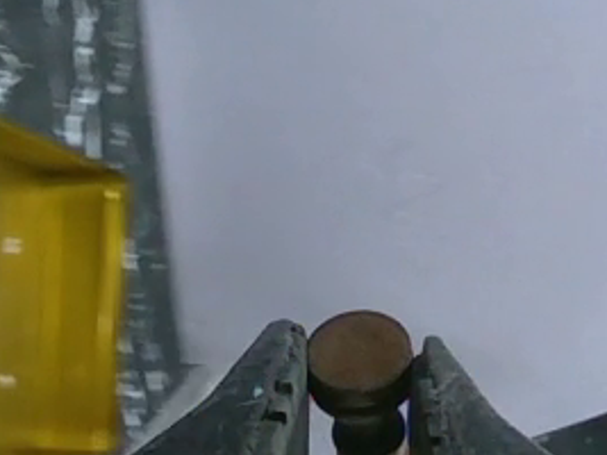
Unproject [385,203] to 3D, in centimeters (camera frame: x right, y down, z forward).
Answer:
(6.8, -2.0, 80.9)

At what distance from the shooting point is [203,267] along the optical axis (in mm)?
857

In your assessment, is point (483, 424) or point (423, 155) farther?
point (423, 155)

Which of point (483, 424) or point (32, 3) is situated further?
point (32, 3)

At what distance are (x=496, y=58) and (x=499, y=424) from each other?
688 mm

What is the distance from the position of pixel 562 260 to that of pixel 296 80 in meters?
0.260

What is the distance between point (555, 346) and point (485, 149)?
17.8 cm

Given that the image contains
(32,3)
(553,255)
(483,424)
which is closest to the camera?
(483,424)

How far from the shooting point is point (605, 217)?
772 millimetres

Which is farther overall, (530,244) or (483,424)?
(530,244)

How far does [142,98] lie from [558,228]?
0.346 meters

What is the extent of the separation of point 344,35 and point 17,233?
31.5 cm

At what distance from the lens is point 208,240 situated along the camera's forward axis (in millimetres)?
849

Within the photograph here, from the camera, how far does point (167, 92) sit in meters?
0.818

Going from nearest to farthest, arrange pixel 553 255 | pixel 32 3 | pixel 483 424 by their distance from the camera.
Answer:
pixel 483 424 → pixel 32 3 → pixel 553 255

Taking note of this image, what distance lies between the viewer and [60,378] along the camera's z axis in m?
0.611

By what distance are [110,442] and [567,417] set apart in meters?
0.409

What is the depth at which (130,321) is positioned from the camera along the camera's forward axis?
0.753 m

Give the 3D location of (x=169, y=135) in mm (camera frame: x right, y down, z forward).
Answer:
(-110, -76, 827)

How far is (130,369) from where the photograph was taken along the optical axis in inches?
29.59

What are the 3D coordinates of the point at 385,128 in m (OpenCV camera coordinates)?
(0.067, -0.080, 0.792)

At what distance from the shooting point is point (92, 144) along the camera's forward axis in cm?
69.5

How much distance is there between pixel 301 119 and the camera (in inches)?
31.63
